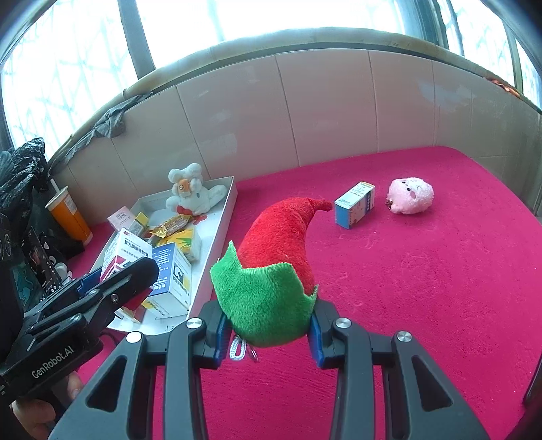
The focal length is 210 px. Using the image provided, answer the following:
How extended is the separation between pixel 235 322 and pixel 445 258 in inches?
10.14

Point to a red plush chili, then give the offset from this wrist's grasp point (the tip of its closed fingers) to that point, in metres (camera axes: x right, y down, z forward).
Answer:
(281, 237), offset (0.006, -0.033, -0.024)

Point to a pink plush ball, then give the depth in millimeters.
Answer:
(410,195), 235 millimeters

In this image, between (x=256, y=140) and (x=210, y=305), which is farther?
(x=256, y=140)

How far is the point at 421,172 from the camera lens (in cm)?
32.4

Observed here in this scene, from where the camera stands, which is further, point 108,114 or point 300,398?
point 108,114

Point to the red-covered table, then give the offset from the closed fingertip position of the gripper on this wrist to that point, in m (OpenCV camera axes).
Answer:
[423, 288], offset (0.169, 0.027, 0.047)

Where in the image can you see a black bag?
[24,173]

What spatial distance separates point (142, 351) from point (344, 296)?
0.193m

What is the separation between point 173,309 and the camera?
0.705 feet

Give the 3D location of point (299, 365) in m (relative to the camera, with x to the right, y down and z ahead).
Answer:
(0.029, 0.124, 0.161)

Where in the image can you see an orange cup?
(69, 215)

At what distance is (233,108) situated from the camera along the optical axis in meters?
0.345

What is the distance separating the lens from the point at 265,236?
0.106 meters

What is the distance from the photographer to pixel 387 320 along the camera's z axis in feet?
0.550

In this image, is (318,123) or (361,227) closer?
(361,227)

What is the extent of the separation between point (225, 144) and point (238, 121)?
0.053 meters

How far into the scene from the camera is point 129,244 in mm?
126

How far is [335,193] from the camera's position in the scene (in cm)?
33.4

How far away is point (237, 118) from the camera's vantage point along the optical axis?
0.359m

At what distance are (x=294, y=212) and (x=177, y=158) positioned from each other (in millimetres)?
368

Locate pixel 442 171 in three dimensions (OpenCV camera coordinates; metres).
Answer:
(0.363, -0.122, 0.309)
